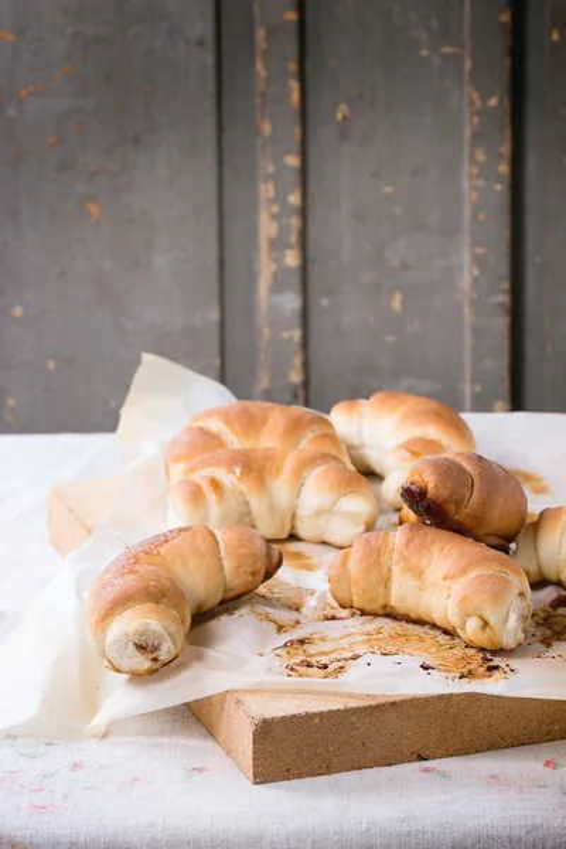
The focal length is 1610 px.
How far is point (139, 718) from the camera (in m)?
0.696
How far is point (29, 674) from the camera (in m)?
0.725
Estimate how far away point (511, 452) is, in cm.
111.0
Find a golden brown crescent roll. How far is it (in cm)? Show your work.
Position in the image: (276, 494)
Endpoints: (173, 486), (377, 504)
Apparent size = sqrt((377 - 173)**2 + (504 - 486)**2) = 205 px
Actual size ~ 11.4 cm
Distance = focal length * actual size / apparent size = 1610 * 11.4 / 205 = 89.5 cm
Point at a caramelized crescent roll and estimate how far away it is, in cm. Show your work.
Position in the image: (435, 583)
Endpoints: (333, 559), (531, 607)
Apparent size = sqrt((531 - 333)**2 + (607 - 559)**2) = 204 px
Actual size ~ 9.3 cm
Distance = focal length * actual size / apparent size = 1610 * 9.3 / 204 = 73.4 cm
